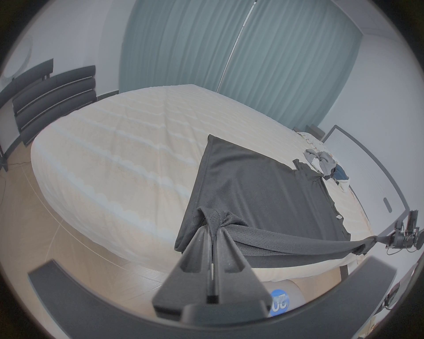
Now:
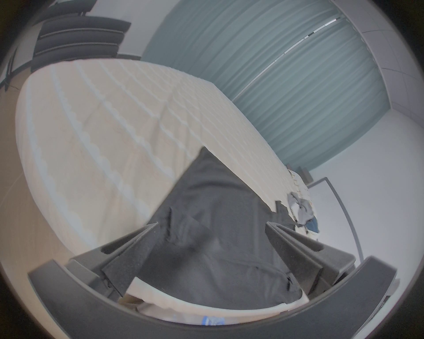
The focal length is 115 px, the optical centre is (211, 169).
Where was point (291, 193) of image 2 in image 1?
[306, 151]
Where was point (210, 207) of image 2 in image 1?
[234, 176]
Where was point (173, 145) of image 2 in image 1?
[185, 142]
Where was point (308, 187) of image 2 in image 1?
[322, 141]
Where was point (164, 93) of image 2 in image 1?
[159, 107]
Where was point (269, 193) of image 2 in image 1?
[284, 155]
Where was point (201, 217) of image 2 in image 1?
[230, 184]
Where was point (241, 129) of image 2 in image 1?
[235, 111]
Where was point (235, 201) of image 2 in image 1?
[254, 167]
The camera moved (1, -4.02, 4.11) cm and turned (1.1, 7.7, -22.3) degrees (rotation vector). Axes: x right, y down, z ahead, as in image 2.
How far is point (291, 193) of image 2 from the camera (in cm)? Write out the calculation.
Match in image 1: (306, 151)
Lens distortion: too large to triangulate
Depth by eye ≈ 67.7 cm
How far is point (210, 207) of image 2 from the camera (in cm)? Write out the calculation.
Match in image 1: (234, 176)
Lens distortion: small
With the camera's turn undone = (234, 176) rotated by (-1.1, -7.7, 22.3) degrees = (214, 183)
Parallax in y = 183 - 207 = -24 px
Pixels from centre = 183 - 169 = 14 px
Depth = (focal length × move down - pixels from centre × move ahead) / parallax = (115 × (-4.02) - 14 × 4.11) / (-24) = (-462.3 - 57.54) / (-24) = -519.84 / (-24) = 21.7 cm
